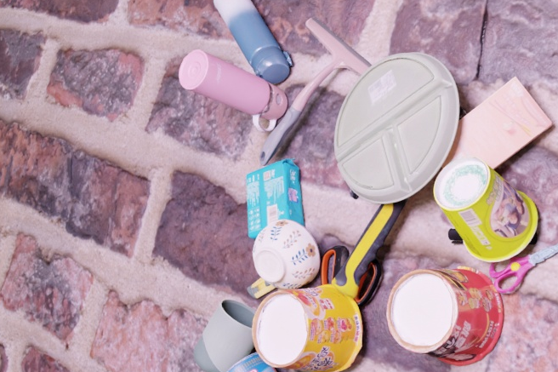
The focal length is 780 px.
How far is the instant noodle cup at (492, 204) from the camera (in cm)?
102.3
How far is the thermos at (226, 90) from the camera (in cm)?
128.8
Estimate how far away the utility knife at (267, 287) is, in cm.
128.5
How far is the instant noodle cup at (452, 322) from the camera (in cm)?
105.0
